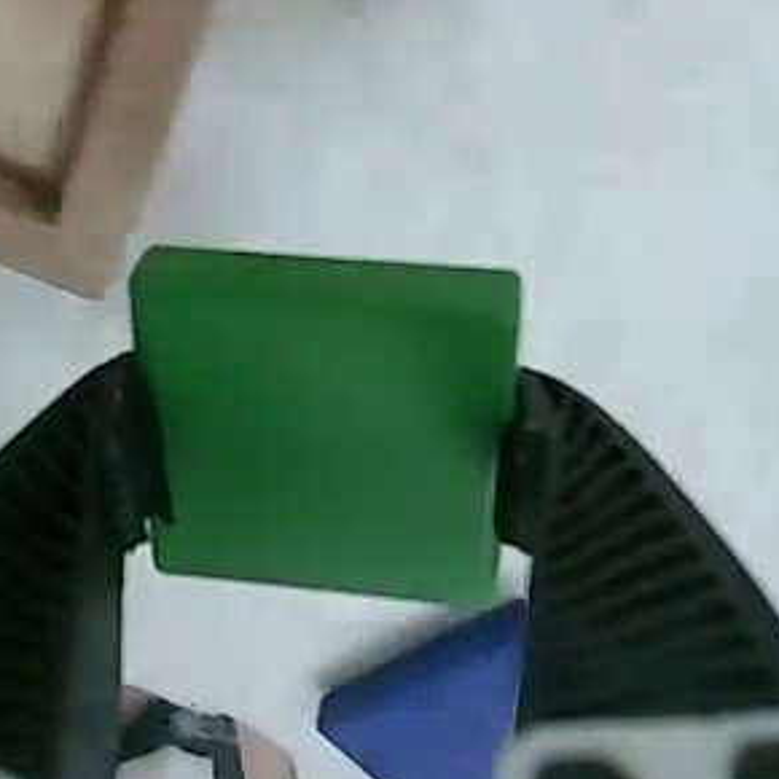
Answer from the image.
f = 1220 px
What gripper opening do I need for the green square near <321, 431>, in m?
0.036
Estimate how far the green square near <321, 431> lies from the blue triangle near <444, 729> in the physical scene. I need it in m.
0.126
The green square near <321, 431> and the blue triangle near <444, 729>: which of them is farther from the lens?
blue triangle
